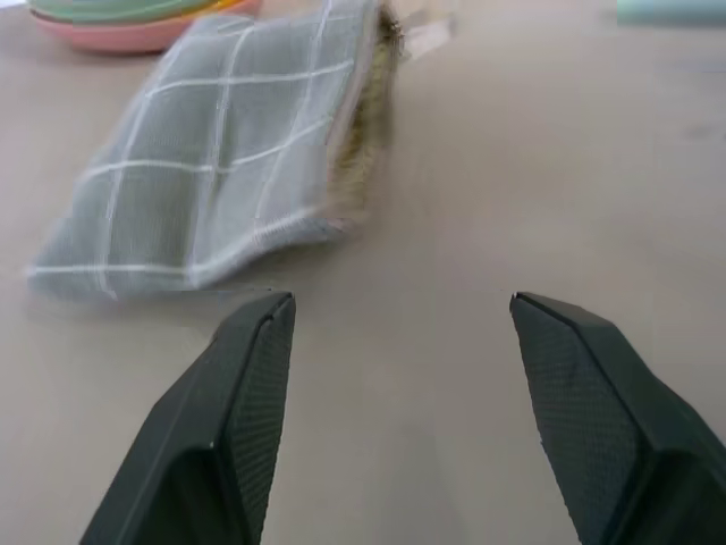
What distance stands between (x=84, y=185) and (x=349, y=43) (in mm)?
129

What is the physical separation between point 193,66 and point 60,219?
90 mm

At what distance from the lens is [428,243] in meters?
0.180

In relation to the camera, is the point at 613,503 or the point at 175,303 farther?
the point at 175,303

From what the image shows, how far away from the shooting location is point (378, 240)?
181 millimetres

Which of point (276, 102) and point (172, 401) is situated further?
point (276, 102)

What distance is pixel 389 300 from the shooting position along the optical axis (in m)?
0.159

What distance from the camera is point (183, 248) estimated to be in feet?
0.555

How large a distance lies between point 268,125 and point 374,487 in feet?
0.488

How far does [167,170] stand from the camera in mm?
183

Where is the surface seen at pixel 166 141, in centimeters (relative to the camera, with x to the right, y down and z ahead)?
(-8.3, -5.8, 18.9)

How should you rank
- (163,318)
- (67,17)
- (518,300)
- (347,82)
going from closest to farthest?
(518,300), (163,318), (347,82), (67,17)

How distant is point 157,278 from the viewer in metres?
0.164

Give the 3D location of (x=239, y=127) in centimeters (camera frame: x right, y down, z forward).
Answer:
(-5.3, -6.5, 19.2)

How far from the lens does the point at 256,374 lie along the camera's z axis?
0.070 meters

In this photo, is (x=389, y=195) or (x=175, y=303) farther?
(x=389, y=195)

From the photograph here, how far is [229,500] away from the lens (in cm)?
6.1

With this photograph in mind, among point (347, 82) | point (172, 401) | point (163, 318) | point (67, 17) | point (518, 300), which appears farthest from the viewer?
point (67, 17)

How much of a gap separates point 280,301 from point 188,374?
0.027 meters

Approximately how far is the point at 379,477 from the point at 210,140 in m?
0.151

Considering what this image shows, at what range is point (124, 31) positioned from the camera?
0.312 m

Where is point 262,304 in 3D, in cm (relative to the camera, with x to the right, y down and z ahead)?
(-1.9, 0.5, 8.6)

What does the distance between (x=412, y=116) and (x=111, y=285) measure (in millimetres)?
172
